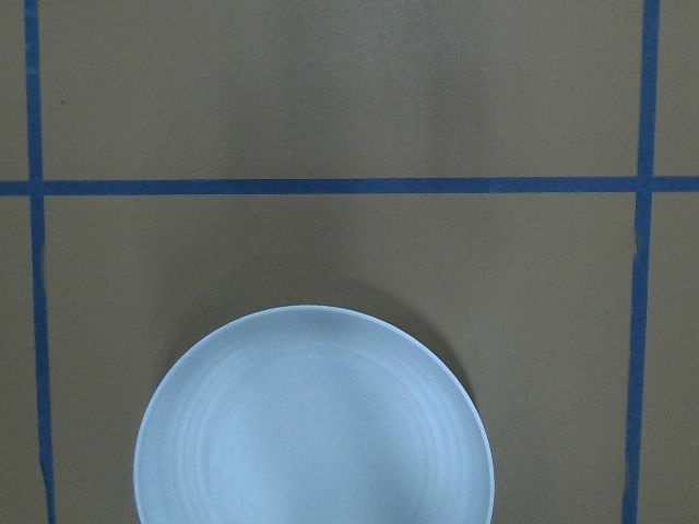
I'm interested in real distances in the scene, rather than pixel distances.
- Checking: how far is the point at (x=455, y=270) from the point at (x=642, y=26)?
- 19.3 cm.
- Please compute the straight-line distance between the point at (x=394, y=312) and the point at (x=306, y=180).
- 10.6 cm.
- Tell me the distance between the camera and the point at (x=394, y=312).
- 33.9 cm.
- Need depth of the point at (x=680, y=88) from the camera.
- 31.8 cm.
- If I'm looking through this camera, how far away is the point at (x=154, y=456)?
- 33.0 cm.
- Find the depth of the point at (x=455, y=270).
- 33.4 cm.
